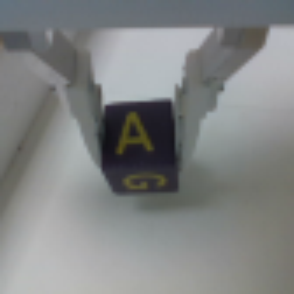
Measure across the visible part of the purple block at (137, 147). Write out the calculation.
Actual size ≈ 3.4 cm
Opposite edges: (103, 147), (173, 147)
Size in pixels = 173 − 103 = 70 px
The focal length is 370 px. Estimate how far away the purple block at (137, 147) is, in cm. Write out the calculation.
Depth = focal length × actual size ÷ size in pixels = 370 × 3.4 ÷ 70 = 18.0 cm
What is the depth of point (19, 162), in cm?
25.4
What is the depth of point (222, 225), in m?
0.201
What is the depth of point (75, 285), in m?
0.202
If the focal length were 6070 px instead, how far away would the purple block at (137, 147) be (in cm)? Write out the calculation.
Depth = focal length × actual size ÷ size in pixels = 6070 × 3.4 ÷ 70 = 294.8 cm
